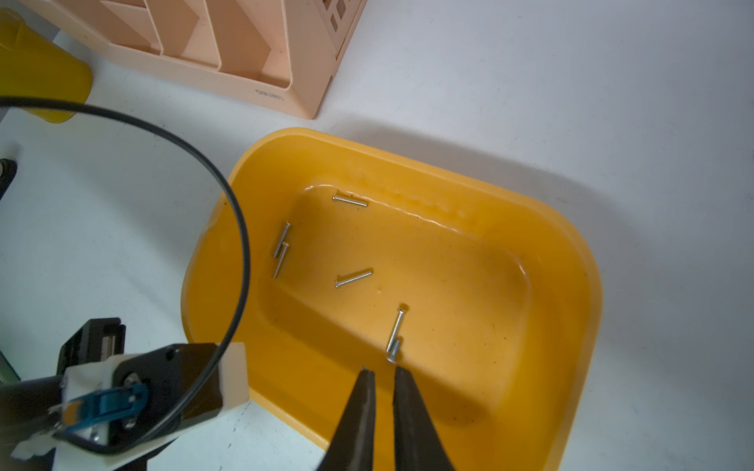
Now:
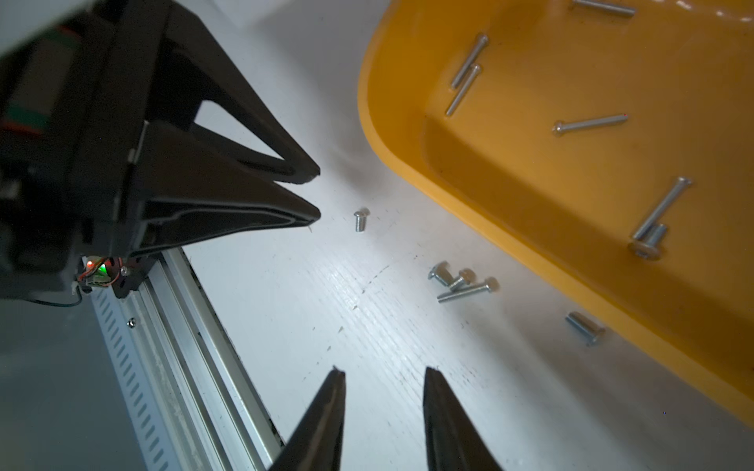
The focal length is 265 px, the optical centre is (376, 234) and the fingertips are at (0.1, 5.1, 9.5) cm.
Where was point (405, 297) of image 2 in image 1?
[266, 426]
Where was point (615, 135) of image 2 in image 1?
[368, 282]
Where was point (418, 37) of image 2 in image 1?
[228, 250]
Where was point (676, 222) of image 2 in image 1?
[405, 334]
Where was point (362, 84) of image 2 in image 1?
[183, 301]
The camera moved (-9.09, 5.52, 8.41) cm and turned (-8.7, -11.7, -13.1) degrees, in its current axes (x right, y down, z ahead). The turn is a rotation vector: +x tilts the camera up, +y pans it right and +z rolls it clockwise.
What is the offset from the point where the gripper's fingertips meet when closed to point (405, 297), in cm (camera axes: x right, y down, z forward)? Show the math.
In image 1: (266, 426)
Lens distortion: small
With the camera's turn undone = (266, 426) rotated by (8.7, 11.7, 13.1) degrees = (301, 341)
Shift in x = 301 − 405 = -104 px
Pixels from centre = 301 − 376 = -75 px
Depth = (focal length × move right − pixels from centre × move ahead) / shift = (265 × (-9.09) − (-75) × 8.41) / (-104) = (-2408.85 − (-630.75)) / (-104) = -1778.1 / (-104) = 17.1 cm
Right of the camera ≈ 1.9 cm
Down from the camera ≈ 3.8 cm
From the fingertips = (right, down, depth) − fingertips = (1.9, 3.8, 17.1) − (0.1, 5.1, 9.5) = (1.8, -1.3, 7.6) cm
Between the fingers? no
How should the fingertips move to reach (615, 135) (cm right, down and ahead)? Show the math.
In image 1: (368, 282)
Lens distortion: small
With the camera's turn undone = (368, 282) rotated by (8.7, 11.7, 13.1) degrees = (416, 245)
Shift in x = 416 − 615 = -199 px
Pixels from centre = 416 − 376 = 40 px
Depth = (focal length × move right − pixels from centre × move ahead) / shift = (265 × (-9.09) − 40 × 8.41) / (-199) = (-2408.85 − 336.4) / (-199) = -2745.25 / (-199) = 13.8 cm
Right of the camera ≈ 12.5 cm
Down from the camera ≈ -4.8 cm
From the fingertips = (right, down, depth) − fingertips = (12.5, -4.8, 13.8) − (0.1, 5.1, 9.5) = (12.4, -9.9, 4.3) cm
Between the fingers? no
